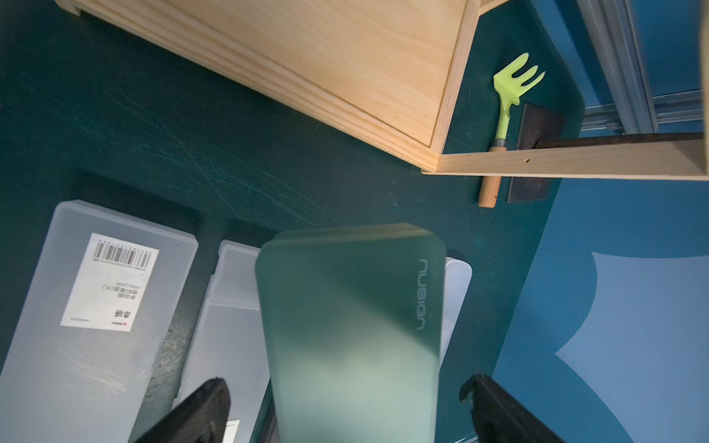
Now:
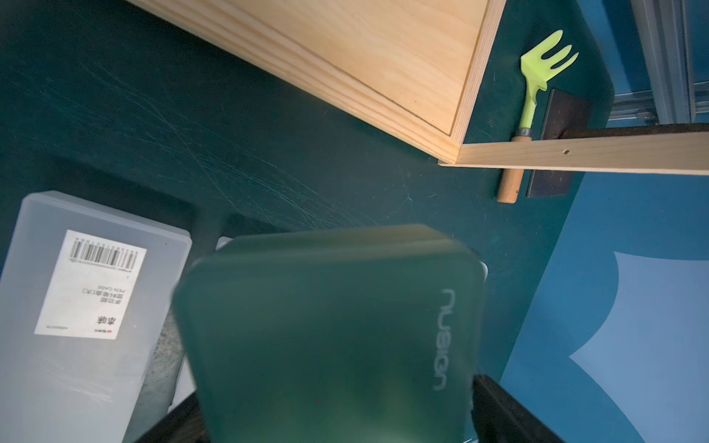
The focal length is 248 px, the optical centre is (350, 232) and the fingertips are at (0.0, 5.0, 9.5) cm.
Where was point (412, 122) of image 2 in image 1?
[394, 136]
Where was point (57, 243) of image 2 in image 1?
[83, 245]
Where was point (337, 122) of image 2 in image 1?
[326, 136]
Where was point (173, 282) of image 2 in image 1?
[182, 279]
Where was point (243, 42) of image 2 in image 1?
[244, 71]
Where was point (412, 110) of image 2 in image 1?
[394, 125]
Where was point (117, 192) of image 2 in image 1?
[133, 200]
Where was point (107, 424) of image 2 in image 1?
[119, 413]
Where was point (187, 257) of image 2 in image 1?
[194, 257]
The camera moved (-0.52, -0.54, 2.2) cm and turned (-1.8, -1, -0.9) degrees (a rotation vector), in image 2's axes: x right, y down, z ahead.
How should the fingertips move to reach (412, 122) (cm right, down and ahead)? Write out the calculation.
In image 1: (394, 136)
Lens distortion: small
Corrected for the turn = (394, 136) rotated by (1.8, 1, 0.9) degrees = (401, 127)
Parallax in x = 401 - 412 = -11 px
Pixels from centre = 401 - 350 = 51 px
Depth = (focal length * move right - pixels from centre * move ahead) / parallax = (248 * (-0.52) - 51 * 2.2) / (-11) = (-128.96 - 112.2) / (-11) = -241.16 / (-11) = 21.9 cm
Right of the camera ≈ 5.4 cm
Down from the camera ≈ -9.1 cm
Offset = (right, down, depth) - fingertips = (5.4, -9.1, 21.9) - (0.0, 5.0, 9.5) = (5.4, -14.1, 12.4) cm
Would the fingertips close on that exact spot? no
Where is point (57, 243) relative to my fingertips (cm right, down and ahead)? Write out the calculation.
In image 1: (83, 245)
Lens distortion: small
Corrected for the turn = (83, 245) rotated by (1.8, 1, 0.9) degrees = (92, 233)
Parallax in x = 92 - 57 = 35 px
Pixels from centre = 92 - 350 = -258 px
Depth = (focal length * move right - pixels from centre * move ahead) / parallax = (248 * (-0.52) - (-258) * 2.2) / 35 = (-128.96 - (-567.6)) / 35 = 438.64 / 35 = 12.5 cm
Right of the camera = (x - centre x) * depth / focal length = (57 - 350) * 12.5 / 248 = -14.8 cm
Down from the camera = (y - centre y) * depth / focal length = (243 - 232) * 12.5 / 248 = 0.6 cm
Offset = (right, down, depth) - fingertips = (-14.8, 0.6, 12.5) - (0.0, 5.0, 9.5) = (-14.8, -4.4, 3.0) cm
Would the fingertips close on that exact spot? no
